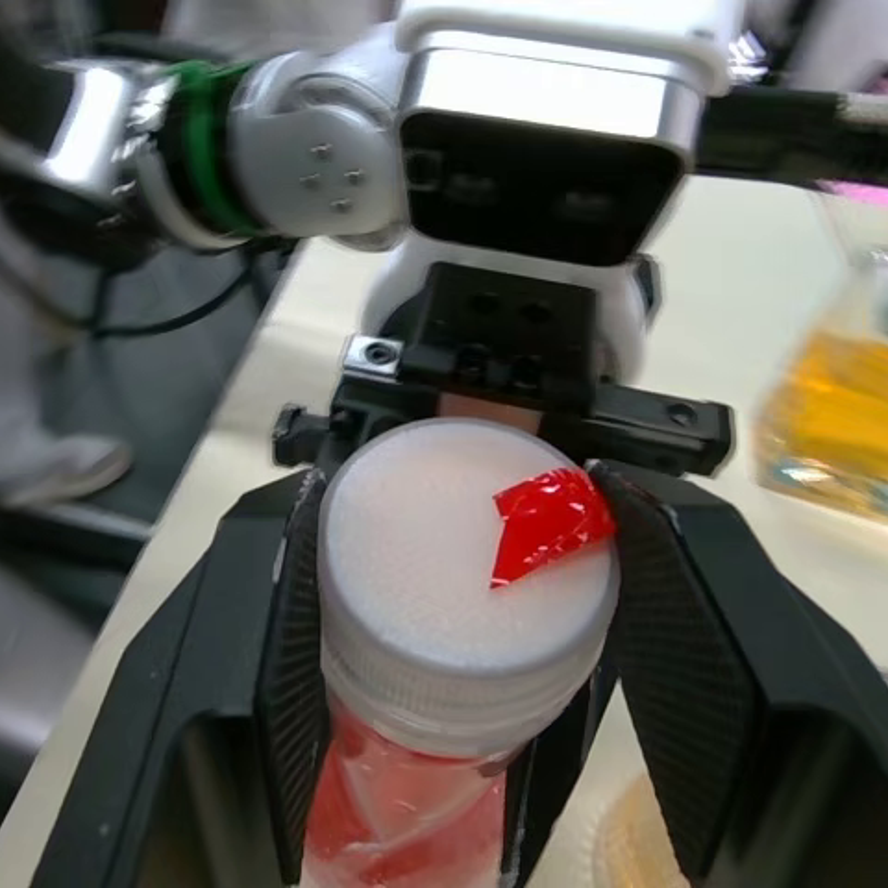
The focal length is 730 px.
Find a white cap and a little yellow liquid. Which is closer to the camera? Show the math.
White cap: pixel (459, 666), depth ≈ 7.9 cm
Little yellow liquid: pixel (866, 430), depth ≈ 34.7 cm
Comparison: 7.9 < 34.7
Closer: white cap
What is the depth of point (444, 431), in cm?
10.3
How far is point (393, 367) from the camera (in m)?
0.134
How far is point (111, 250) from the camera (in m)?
0.278
